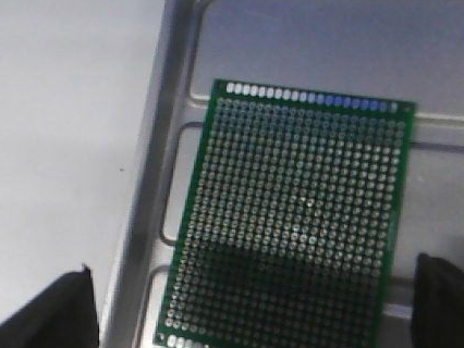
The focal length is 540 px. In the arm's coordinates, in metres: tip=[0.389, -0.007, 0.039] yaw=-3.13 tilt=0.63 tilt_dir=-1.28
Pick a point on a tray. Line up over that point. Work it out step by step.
Tray: at (144, 237)
Spot straight below the gripper: (280, 302)
Error right in the image ≈ -0.041 m
Error up in the image ≈ 0.019 m
Image right, in the arm's axes = (cos(yaw), sin(yaw)) = (cos(-3.13), sin(-3.13)) = (-1.000, -0.012)
Image up, in the arm's axes = (-sin(yaw), cos(yaw)) = (0.012, -1.000)
Move = error right × image right + error up × image up = -0.041 × (-1.000, -0.012) + 0.019 × (0.012, -1.000) = (0.041, -0.019) m
Target = tip + move = (0.389, -0.007) + (0.041, -0.019) = (0.430, -0.026) m
Distance to move = √(0.041² + (-0.019)²) = 0.045 m
Lined up before the move (within 0.02 m)? 0.045 ≥ 0.02, so no
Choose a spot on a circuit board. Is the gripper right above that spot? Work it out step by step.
Circuit board: at (291, 237)
Spot straight below the gripper: (280, 302)
Error right in the image ≈ 0.004 m
Error up in the image ≈ 0.018 m
Image right, in the arm's axes = (cos(yaw), sin(yaw)) = (cos(-3.13), sin(-3.13)) = (-1.000, -0.012)
Image up, in the arm's axes = (-sin(yaw), cos(yaw)) = (0.012, -1.000)
Move = error right × image right + error up × image up = 0.004 × (-1.000, -0.012) + 0.018 × (0.012, -1.000) = (-0.004, -0.018) m
Target = tip + move = (0.389, -0.007) + (-0.004, -0.018) = (0.385, -0.025) m
Distance to move = √((-0.004)² + (-0.018)²) = 0.018 m
Lined up (within 0.02 m)? 0.018 < 0.02, so yes
